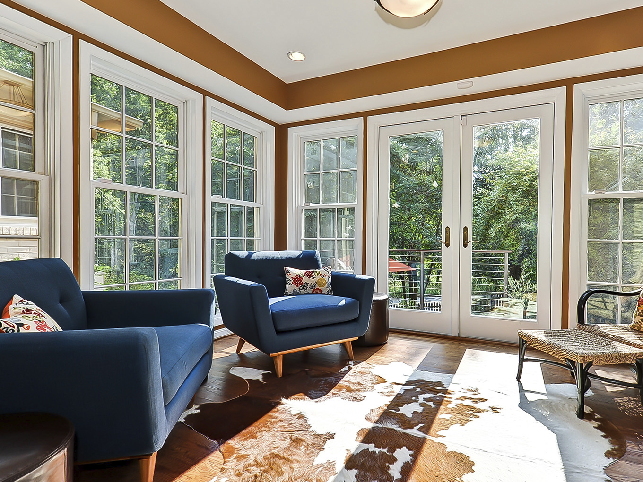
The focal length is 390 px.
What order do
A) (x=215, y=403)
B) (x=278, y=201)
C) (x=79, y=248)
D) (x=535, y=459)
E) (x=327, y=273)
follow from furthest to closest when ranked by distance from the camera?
1. (x=278, y=201)
2. (x=327, y=273)
3. (x=79, y=248)
4. (x=215, y=403)
5. (x=535, y=459)

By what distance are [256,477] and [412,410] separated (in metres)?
0.91

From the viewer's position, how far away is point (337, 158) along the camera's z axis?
431 cm

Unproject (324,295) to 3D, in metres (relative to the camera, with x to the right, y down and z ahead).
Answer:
(0.04, 0.45, 3.23)

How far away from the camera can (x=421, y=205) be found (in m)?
3.78

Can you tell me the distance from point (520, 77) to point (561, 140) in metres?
0.62

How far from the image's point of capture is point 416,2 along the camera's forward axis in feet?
6.56

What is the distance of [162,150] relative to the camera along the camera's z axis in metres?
3.43

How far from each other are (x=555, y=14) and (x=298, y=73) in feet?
7.50

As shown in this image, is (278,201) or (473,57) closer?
(473,57)

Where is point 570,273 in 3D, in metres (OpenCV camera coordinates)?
(2.06, 0.27, 3.01)

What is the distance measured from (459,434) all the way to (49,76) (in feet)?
10.5

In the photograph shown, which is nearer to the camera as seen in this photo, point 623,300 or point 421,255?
point 623,300

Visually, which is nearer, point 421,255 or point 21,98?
point 21,98

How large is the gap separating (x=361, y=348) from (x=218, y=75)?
2.59 meters

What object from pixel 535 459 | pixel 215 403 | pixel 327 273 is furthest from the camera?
pixel 327 273

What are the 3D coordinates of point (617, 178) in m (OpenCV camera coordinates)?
(2.36, -0.50, 2.86)

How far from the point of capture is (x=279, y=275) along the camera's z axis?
11.3 ft

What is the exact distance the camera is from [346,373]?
2.71 m

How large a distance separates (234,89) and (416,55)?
166cm

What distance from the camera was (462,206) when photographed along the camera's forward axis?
354cm

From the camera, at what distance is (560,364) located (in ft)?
7.40

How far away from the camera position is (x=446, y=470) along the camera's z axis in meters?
1.55
